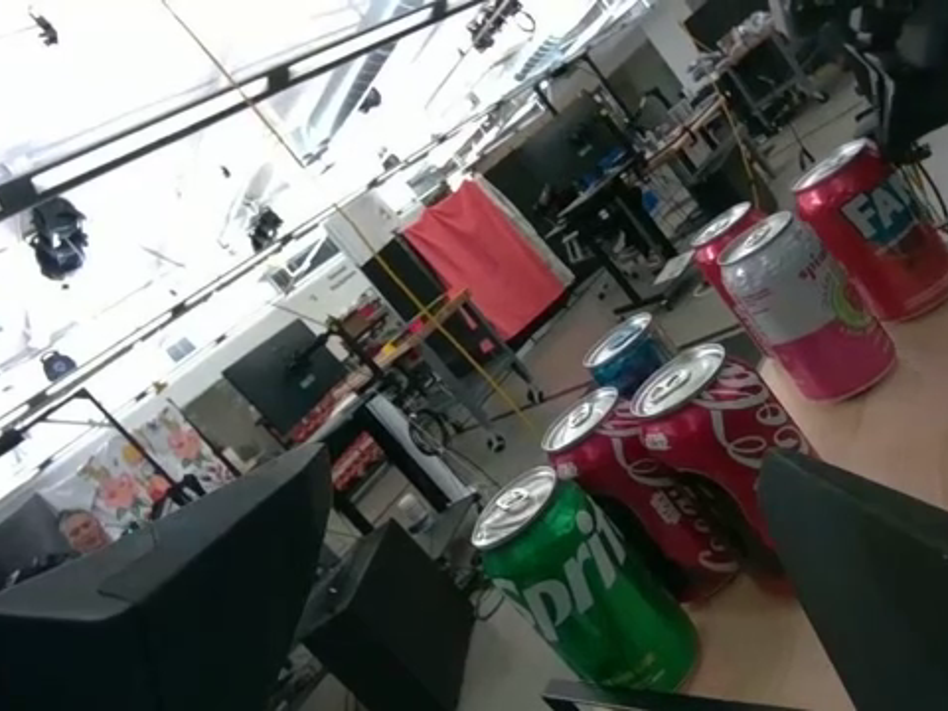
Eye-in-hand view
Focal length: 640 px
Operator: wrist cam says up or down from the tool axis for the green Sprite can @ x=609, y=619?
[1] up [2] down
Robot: 2
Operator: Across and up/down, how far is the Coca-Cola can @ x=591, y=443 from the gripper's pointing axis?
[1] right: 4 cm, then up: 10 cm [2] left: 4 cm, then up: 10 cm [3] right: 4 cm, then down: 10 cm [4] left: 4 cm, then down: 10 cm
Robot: 3
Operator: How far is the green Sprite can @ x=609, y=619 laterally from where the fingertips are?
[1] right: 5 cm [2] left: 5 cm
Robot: 1
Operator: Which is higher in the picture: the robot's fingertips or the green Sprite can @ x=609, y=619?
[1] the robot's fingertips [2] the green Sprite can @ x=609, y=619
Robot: 1
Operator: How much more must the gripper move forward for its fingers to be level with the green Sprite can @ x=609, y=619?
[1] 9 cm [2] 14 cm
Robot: 2
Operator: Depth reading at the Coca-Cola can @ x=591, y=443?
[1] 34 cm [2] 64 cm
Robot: 1
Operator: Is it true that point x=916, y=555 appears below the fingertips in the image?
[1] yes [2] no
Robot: 1
